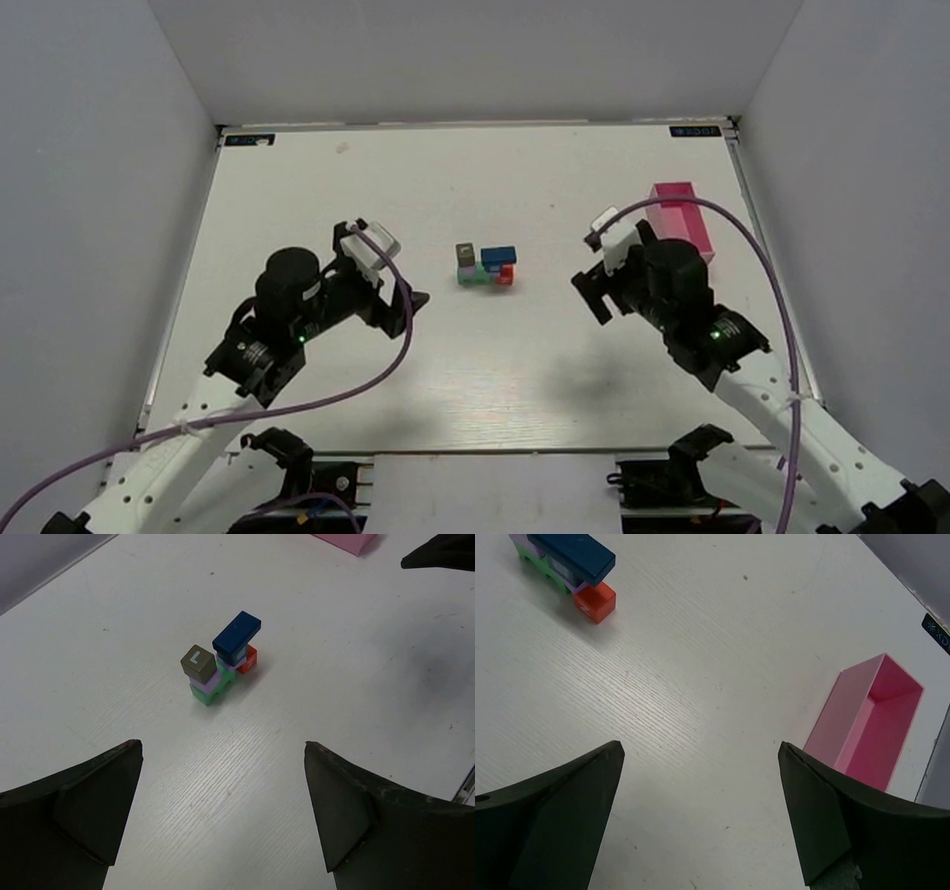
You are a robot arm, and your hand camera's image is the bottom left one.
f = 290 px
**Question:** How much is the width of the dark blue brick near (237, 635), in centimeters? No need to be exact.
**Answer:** The span of the dark blue brick near (237, 635) from edge to edge is 3 centimeters.

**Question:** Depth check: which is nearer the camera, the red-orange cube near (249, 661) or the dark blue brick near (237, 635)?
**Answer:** In the depth comparison of the red-orange cube near (249, 661) and the dark blue brick near (237, 635), the closer one is the dark blue brick.

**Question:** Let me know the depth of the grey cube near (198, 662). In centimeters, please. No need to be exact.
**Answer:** Relative to the camera, the grey cube near (198, 662) sits at a depth of 33 centimeters.

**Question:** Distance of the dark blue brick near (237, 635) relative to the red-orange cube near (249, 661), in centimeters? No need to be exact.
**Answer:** From the red-orange cube near (249, 661) to the dark blue brick near (237, 635) it is 7 centimeters.

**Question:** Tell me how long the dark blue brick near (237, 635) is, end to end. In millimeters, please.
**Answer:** The estimated length of the dark blue brick near (237, 635) is 60 millimeters.

